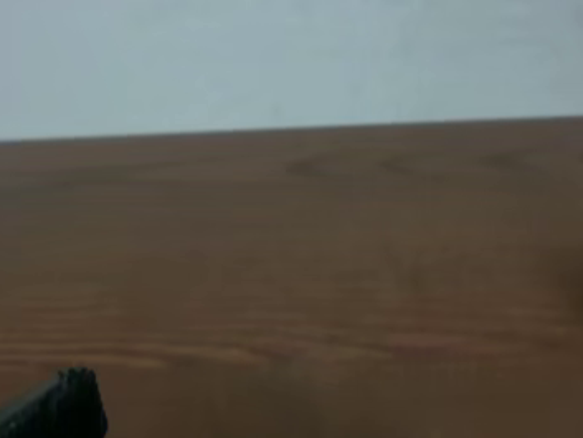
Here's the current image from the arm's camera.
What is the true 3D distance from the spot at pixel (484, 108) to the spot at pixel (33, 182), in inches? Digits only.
19.1
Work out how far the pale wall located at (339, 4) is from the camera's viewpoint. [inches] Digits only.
21.2
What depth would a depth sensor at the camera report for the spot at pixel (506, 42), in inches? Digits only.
21.4
